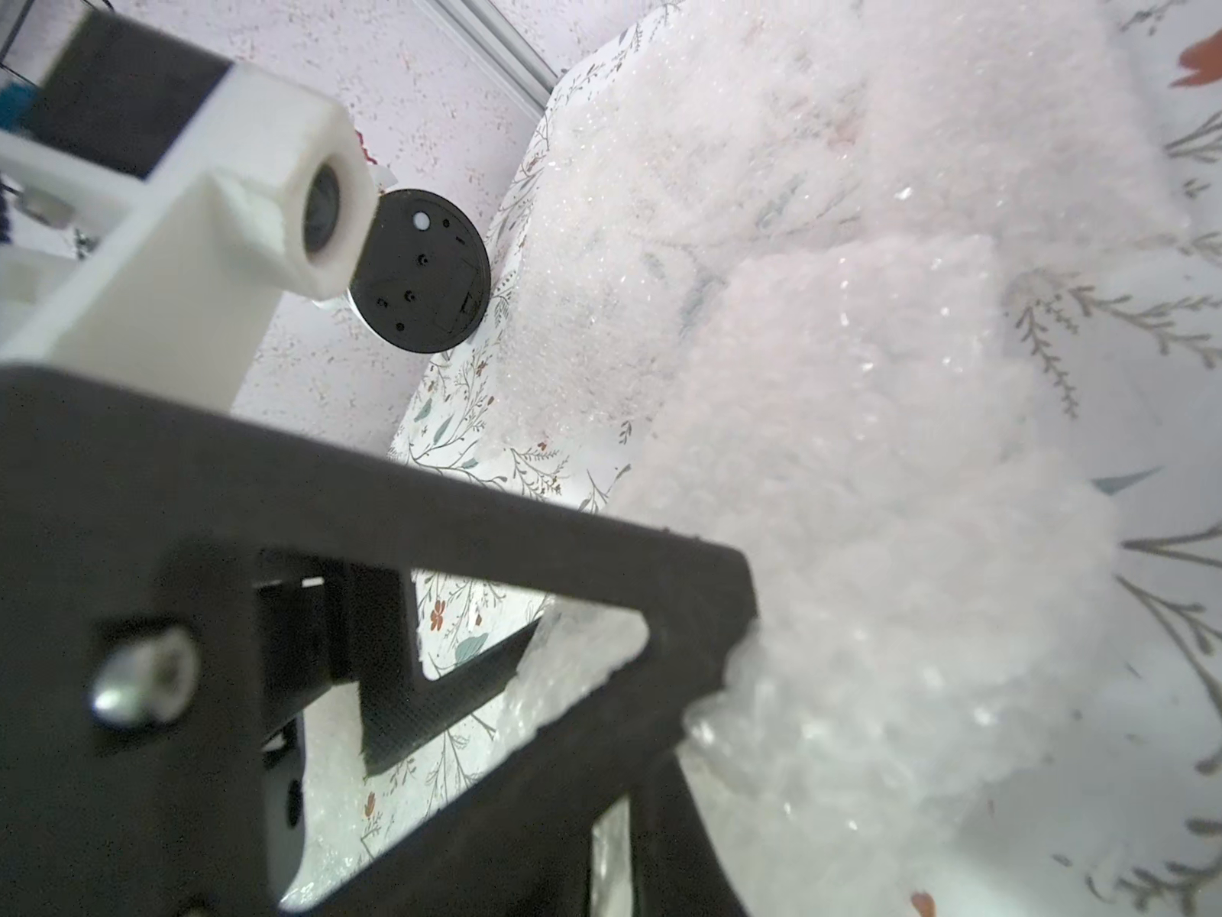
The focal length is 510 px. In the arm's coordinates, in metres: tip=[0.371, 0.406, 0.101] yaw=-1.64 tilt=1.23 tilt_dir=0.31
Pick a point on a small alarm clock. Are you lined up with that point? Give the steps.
Small alarm clock: pixel (419, 270)
Going straight down, the gripper lands at: (824, 773)
Offset right in the picture ≈ -0.220 m
Offset up in the picture ≈ 0.331 m
Picture right, in the arm's axes = (cos(yaw), sin(yaw)) = (cos(-1.64), sin(-1.64)) = (-0.069, -0.998)
Picture up, in the arm's axes = (-sin(yaw), cos(yaw)) = (0.998, -0.069)
Move = offset right × picture right + offset up × picture up = -0.220 × (-0.069, -0.998) + 0.331 × (0.998, -0.069) = (0.346, 0.197) m
New position = tip + move = (0.371, 0.406) + (0.346, 0.197) = (0.717, 0.603) m
Length of the move = √(0.346² + 0.197²) = 0.398 m
Lined up (within 0.02 m)? 0.398 ≥ 0.02, so no
